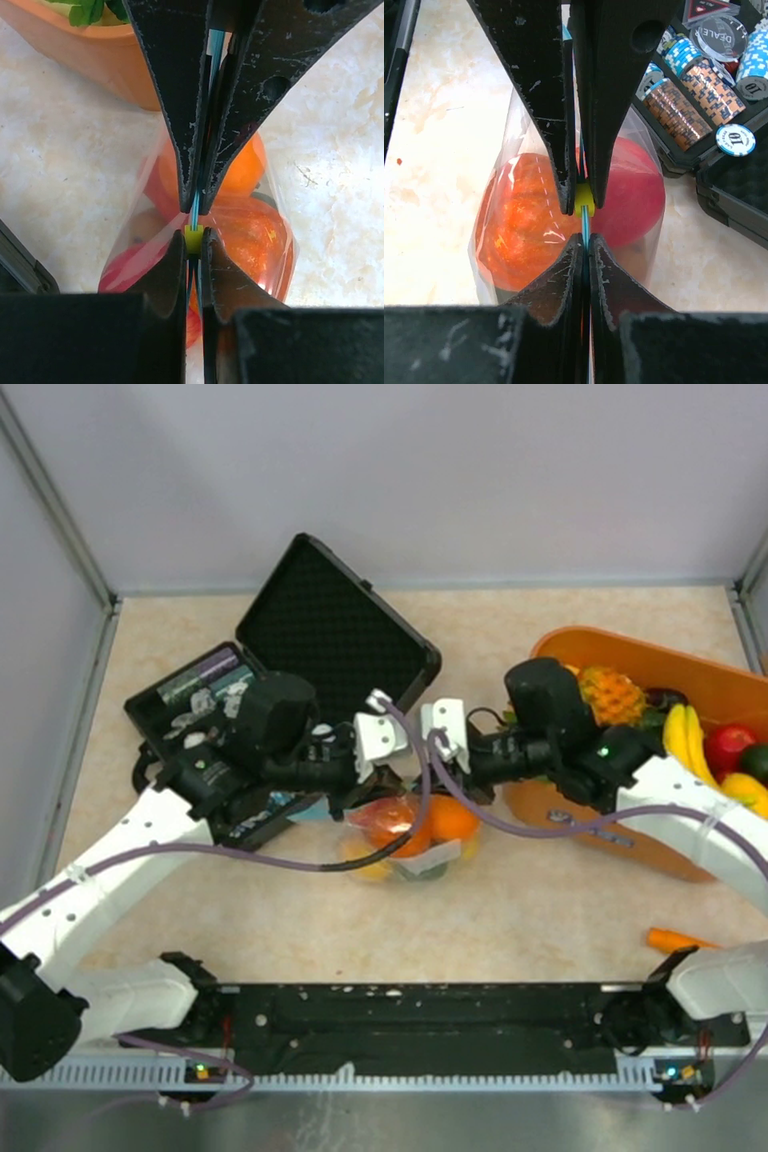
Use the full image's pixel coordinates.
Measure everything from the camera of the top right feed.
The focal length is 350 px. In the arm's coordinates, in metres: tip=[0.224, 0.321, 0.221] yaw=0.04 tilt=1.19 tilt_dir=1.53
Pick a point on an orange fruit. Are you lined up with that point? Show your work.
Orange fruit: at (517, 224)
Going straight down, the gripper lands at: (550, 277)
Error right in the picture ~ -0.031 m
Error up in the picture ~ 0.011 m
Picture right, in the arm's axes = (cos(yaw), sin(yaw)) = (cos(0.04), sin(0.04)) = (0.999, 0.040)
Picture up, in the arm's axes = (-sin(yaw), cos(yaw)) = (-0.040, 0.999)
Move = error right * picture right + error up * picture up = -0.031 * (0.999, 0.040) + 0.011 * (-0.040, 0.999) = (-0.031, 0.010) m
Goal = tip + move = (0.224, 0.321) + (-0.031, 0.010) = (0.193, 0.331) m
Length of the move = sqrt((-0.031)**2 + 0.010**2) = 0.033 m
Lined up (within 0.02 m)? 0.033 >= 0.02, so no
